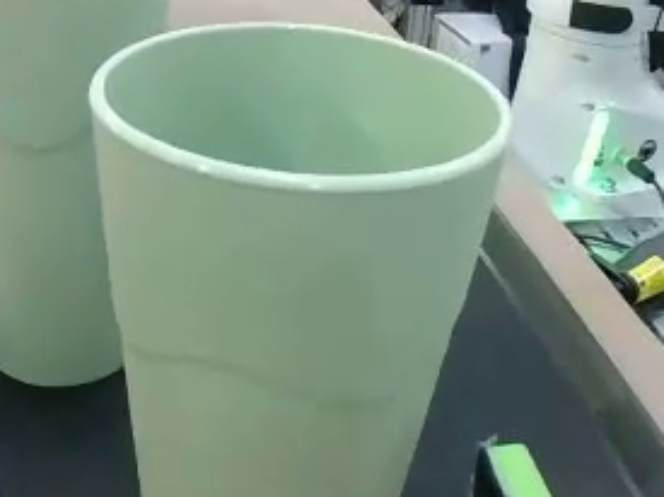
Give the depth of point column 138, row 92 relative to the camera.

about 19.2 cm

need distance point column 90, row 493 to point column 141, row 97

about 15.1 cm

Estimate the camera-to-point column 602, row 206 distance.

about 76.2 cm

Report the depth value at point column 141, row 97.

about 19.4 cm

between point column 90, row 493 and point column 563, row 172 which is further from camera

point column 563, row 172

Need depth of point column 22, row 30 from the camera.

about 23.3 cm

